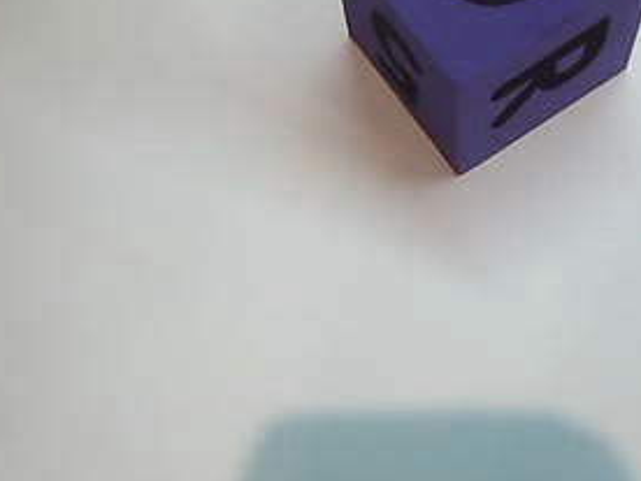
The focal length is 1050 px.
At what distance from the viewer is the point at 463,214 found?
257mm

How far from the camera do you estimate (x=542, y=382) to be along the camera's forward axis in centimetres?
24.2

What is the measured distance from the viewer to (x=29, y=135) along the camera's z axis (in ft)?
0.92

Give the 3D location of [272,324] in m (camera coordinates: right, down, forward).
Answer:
(-0.012, 0.020, 0.254)

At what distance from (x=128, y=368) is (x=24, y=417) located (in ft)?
0.09

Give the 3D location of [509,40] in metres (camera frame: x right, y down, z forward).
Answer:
(0.038, -0.041, 0.216)

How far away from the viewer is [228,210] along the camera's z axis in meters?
0.27

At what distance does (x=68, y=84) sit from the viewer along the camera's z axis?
0.28 m

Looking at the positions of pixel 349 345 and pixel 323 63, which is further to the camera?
pixel 323 63

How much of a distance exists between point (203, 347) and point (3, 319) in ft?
0.17

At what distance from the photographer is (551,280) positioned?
24.9cm

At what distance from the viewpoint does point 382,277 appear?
0.835 ft

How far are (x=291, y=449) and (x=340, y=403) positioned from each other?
0.02m

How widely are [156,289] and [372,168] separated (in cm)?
6.2

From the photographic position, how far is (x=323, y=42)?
0.908ft

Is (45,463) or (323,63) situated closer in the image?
(45,463)

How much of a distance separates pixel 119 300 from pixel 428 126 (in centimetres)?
8.7

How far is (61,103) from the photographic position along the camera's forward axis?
0.921ft

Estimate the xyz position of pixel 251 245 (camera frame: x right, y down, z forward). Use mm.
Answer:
(-17, 1, 261)

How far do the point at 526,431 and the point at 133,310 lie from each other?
0.10 m
